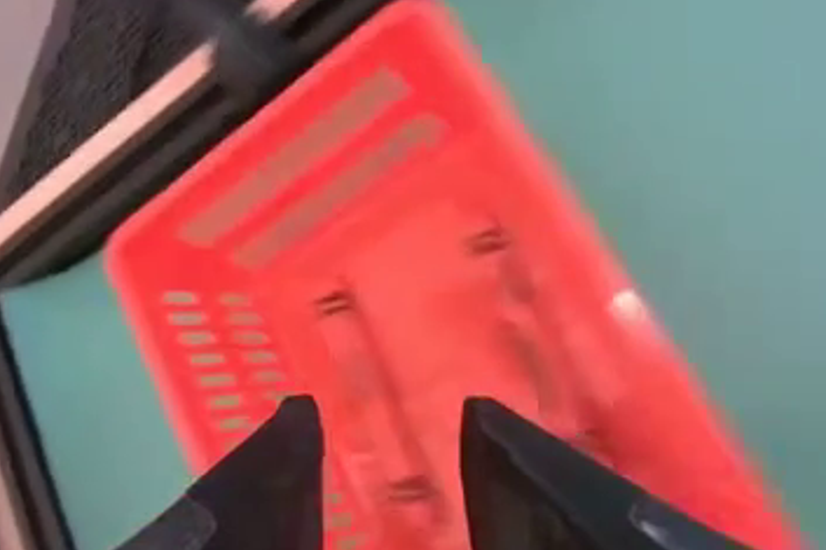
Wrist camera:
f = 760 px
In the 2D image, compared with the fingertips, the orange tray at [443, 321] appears higher.
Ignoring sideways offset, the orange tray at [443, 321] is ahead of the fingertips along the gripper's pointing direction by 14.0 cm.
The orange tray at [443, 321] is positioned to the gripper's right.
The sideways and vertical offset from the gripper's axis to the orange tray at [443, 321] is 3.0 cm to the right and 3.6 cm down.
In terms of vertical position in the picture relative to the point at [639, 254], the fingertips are further down.
